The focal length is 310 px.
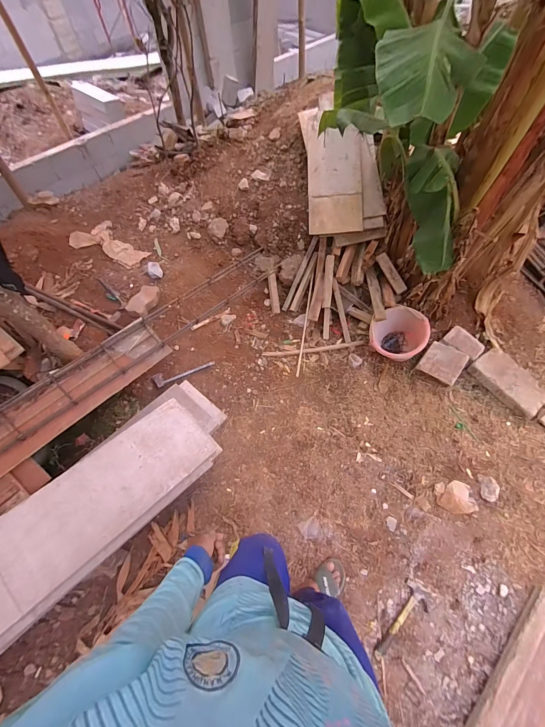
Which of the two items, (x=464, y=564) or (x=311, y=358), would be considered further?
(x=311, y=358)

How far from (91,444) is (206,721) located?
1679 millimetres

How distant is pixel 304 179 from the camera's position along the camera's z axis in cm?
199.1

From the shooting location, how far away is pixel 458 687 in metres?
1.073

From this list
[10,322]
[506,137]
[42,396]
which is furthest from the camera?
[10,322]

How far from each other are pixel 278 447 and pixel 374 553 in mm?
601

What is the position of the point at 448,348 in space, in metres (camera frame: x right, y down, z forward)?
(0.983, -0.084, 1.711)

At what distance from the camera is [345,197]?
1.790 meters

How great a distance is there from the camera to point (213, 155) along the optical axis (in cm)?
231.2

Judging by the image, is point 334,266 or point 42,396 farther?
point 334,266

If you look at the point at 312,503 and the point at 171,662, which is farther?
the point at 312,503

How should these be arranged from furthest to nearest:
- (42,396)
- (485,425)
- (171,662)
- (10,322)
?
1. (485,425)
2. (10,322)
3. (42,396)
4. (171,662)

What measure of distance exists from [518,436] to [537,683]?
3.056ft

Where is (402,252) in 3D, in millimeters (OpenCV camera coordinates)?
(730, -625, 1723)

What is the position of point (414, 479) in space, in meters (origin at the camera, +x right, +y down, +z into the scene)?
(0.667, 0.545, 1.439)

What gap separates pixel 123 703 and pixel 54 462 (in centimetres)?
143.1

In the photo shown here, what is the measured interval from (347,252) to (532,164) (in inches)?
33.60

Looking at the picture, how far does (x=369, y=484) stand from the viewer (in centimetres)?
143.7

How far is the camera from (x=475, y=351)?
169.5 cm

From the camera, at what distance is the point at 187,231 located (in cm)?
210.5

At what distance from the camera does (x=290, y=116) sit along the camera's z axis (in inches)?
87.29

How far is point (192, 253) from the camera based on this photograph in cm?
204.2

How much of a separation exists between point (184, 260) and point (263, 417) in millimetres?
1168
